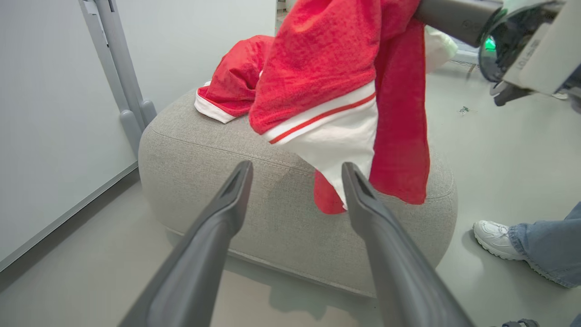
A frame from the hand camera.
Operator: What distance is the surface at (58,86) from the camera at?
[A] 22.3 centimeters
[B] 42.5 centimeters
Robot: B
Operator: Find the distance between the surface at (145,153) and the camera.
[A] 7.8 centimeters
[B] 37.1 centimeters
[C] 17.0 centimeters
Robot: B
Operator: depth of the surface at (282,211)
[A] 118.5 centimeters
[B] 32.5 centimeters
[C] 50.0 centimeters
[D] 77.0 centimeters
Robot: B
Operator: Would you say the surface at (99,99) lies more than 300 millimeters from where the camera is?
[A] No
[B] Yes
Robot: B
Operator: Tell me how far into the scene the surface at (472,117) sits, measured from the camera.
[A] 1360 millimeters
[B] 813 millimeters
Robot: A
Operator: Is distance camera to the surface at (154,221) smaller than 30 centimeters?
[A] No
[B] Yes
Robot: A
